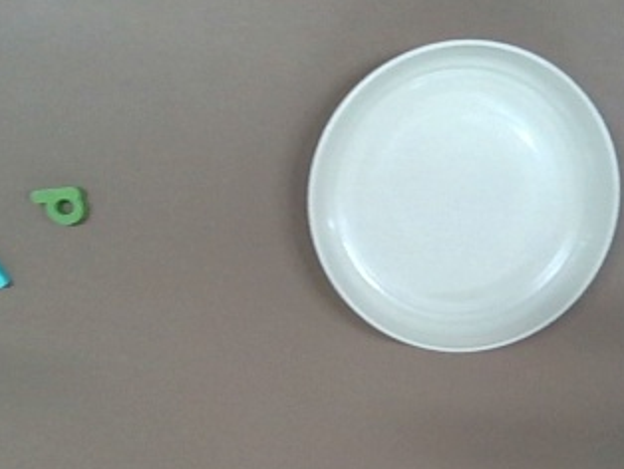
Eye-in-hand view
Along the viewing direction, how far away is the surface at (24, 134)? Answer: 525 mm
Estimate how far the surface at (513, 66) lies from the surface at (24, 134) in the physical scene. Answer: 316 mm
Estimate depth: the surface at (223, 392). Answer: 546 mm
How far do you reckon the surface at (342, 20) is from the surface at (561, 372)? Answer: 280 mm
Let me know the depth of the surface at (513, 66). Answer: 482 mm
